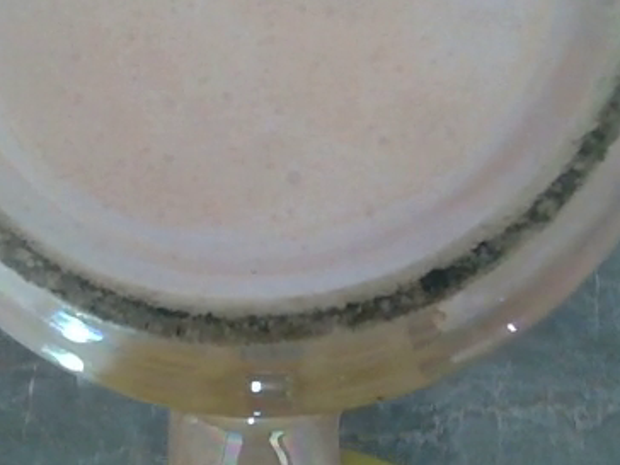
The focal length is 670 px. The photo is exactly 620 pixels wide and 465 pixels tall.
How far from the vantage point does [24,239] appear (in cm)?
5.8

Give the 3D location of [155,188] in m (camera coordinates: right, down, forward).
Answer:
(-0.014, -0.004, 0.061)

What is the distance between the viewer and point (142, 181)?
0.200ft

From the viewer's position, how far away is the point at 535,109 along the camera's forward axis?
0.063m

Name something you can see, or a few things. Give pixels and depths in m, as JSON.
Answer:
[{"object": "pearly pink mug", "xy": [269, 89], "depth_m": 0.064}]

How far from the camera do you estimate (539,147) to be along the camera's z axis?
61 mm

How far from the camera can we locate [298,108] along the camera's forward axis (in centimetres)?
6.3

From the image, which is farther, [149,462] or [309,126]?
[149,462]

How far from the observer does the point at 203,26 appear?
2.56 inches

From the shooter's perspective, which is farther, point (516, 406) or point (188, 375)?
point (516, 406)

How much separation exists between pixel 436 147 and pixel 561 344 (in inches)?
4.92

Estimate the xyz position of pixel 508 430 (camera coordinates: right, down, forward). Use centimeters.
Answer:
(4.8, 4.8, 16.8)

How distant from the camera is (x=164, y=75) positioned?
0.209ft

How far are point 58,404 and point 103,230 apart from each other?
128 mm

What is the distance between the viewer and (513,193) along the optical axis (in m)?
0.060
